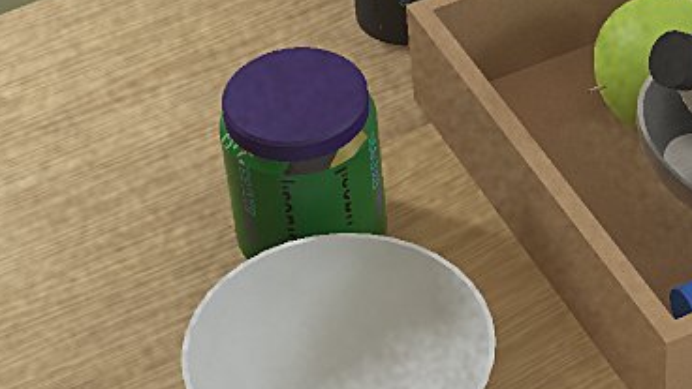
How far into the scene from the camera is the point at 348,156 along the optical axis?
1276 millimetres

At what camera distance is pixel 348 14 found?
4.928 ft

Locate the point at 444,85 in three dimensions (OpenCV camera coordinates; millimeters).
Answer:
(57, -63, 1371)

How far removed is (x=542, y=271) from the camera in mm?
1325

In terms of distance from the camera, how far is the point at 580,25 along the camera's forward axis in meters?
1.441

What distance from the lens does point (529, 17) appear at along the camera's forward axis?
4.654 feet

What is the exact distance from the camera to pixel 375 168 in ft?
4.282

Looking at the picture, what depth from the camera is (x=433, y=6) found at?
138.2cm

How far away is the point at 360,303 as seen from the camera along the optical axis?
129.2cm

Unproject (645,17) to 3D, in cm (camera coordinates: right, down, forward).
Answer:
(17.0, -10.0, 134.6)

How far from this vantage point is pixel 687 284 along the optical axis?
1.259 metres
